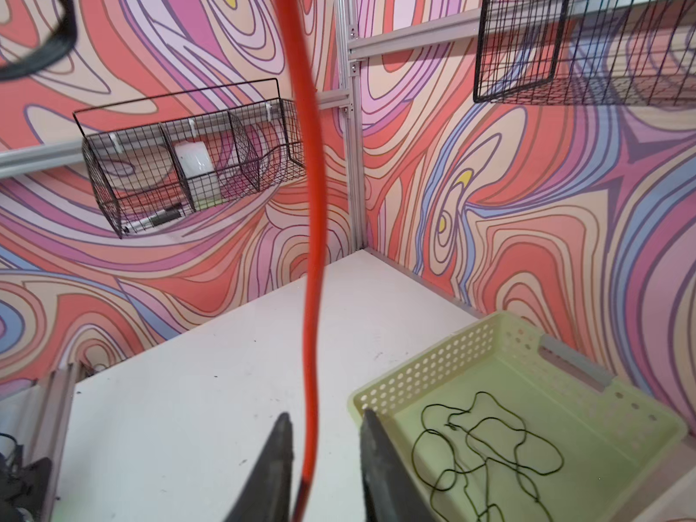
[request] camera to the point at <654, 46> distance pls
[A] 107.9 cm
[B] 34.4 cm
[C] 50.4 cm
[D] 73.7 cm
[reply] [B] 34.4 cm
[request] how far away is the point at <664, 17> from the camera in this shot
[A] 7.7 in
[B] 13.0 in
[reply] [B] 13.0 in
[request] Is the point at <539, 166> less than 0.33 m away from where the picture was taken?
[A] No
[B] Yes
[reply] [A] No
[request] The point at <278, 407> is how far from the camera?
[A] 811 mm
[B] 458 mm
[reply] [B] 458 mm
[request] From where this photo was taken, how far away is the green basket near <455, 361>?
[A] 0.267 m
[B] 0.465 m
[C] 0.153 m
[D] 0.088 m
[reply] [B] 0.465 m
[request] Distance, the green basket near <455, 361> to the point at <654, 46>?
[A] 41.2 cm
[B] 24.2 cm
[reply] [A] 41.2 cm
